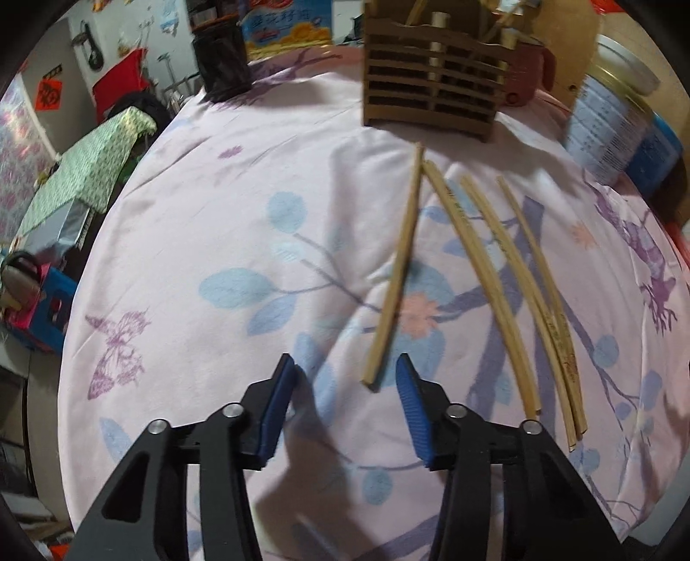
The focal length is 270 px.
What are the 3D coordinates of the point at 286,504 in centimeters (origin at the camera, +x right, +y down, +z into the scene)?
(-2.8, 9.9, 9.4)

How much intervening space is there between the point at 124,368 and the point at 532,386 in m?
0.243

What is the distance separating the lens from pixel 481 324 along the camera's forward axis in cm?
13.6

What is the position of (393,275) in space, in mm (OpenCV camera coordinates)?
(26, -10, 149)

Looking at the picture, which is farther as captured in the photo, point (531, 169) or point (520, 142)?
point (520, 142)

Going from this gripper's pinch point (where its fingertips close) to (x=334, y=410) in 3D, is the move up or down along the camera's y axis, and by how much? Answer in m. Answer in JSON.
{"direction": "down", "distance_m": 0.020}

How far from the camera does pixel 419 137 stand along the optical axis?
22.0 centimetres

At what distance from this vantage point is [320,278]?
148mm

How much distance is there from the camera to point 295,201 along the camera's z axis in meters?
0.176

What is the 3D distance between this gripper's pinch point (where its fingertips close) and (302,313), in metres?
0.035

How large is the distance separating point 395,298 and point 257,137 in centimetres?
21.2

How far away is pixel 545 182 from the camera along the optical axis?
19.5cm

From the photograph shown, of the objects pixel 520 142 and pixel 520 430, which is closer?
pixel 520 430

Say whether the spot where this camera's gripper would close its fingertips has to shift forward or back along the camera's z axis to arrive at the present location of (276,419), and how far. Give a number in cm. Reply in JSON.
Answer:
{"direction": "back", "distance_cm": 5.0}

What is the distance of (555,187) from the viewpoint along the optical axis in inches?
7.51

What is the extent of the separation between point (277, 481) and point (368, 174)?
209mm

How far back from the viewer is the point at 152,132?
113.0cm

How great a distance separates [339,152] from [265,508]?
0.252 meters

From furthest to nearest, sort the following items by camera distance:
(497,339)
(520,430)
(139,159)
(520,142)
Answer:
1. (139,159)
2. (520,142)
3. (497,339)
4. (520,430)

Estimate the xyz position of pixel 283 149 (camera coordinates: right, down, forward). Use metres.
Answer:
(-0.056, -0.129, 0.208)

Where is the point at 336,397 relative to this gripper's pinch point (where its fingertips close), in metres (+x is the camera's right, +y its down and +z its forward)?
(-0.005, 0.014, -0.011)

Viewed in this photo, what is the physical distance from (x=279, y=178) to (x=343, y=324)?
12.9 centimetres

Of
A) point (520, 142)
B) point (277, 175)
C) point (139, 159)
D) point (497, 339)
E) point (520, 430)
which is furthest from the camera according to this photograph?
point (139, 159)

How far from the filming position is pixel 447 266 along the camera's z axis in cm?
15.3

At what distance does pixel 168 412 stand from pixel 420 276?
163 mm

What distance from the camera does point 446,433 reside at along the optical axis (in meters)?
0.070

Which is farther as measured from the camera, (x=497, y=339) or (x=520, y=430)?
(x=497, y=339)
